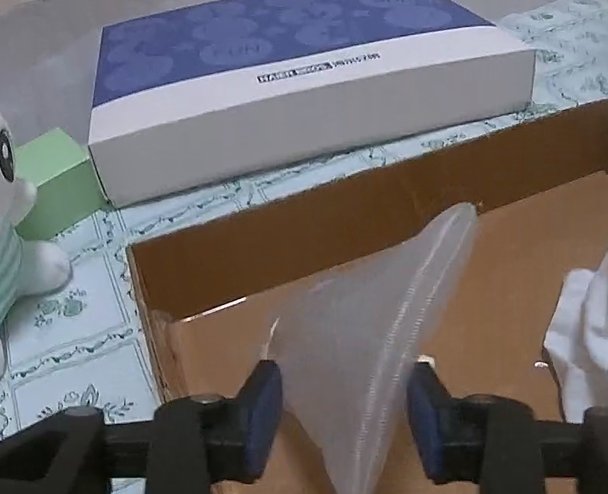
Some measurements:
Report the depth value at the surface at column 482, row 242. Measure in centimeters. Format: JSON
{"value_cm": 34.1}
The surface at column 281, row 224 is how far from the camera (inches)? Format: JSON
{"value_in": 12.0}
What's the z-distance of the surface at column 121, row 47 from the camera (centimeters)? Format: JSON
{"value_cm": 50.8}
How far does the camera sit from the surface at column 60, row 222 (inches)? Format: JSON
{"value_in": 15.5}
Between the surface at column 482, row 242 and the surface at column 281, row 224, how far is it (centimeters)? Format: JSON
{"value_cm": 12.8}
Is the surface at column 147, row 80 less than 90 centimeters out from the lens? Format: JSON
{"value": true}
